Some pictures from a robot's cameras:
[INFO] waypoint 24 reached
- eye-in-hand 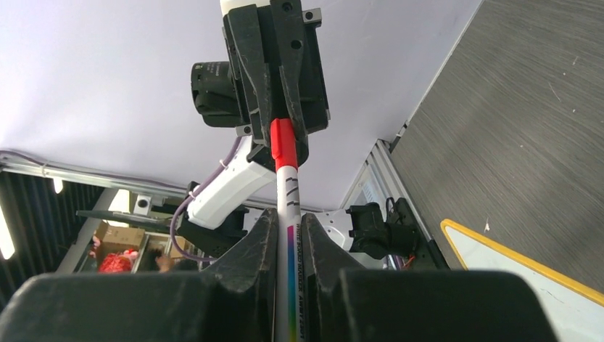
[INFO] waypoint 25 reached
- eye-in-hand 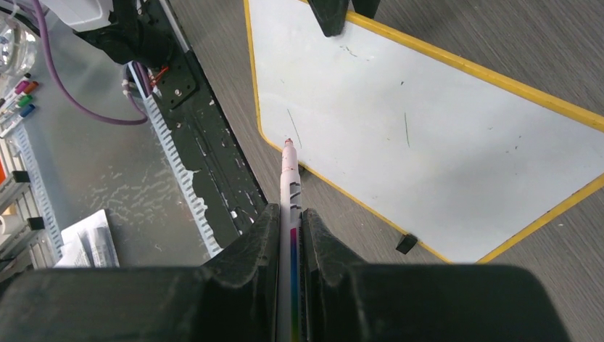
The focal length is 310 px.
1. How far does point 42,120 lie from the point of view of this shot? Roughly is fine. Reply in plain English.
The depth of point 42,120 is 0.68 metres.
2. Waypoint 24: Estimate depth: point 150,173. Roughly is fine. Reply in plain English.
The z-distance from the camera to point 150,173 is 0.84 metres.
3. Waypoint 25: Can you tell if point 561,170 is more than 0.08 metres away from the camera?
Yep
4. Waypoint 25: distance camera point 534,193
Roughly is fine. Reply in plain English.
The image puts point 534,193 at a depth of 0.22 metres.
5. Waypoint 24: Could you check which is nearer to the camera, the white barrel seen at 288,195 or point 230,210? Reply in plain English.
From the camera's viewpoint, the closer of the white barrel seen at 288,195 and point 230,210 is the white barrel seen at 288,195.
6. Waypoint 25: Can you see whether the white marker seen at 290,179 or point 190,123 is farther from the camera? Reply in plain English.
Between the white marker seen at 290,179 and point 190,123, the object deeper in the scene is point 190,123.
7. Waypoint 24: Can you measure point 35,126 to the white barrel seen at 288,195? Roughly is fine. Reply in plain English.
The actual distance between point 35,126 and the white barrel seen at 288,195 is close to 0.88 metres.
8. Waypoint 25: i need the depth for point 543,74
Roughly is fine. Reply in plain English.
Judging by eye, point 543,74 is 0.33 metres from the camera.
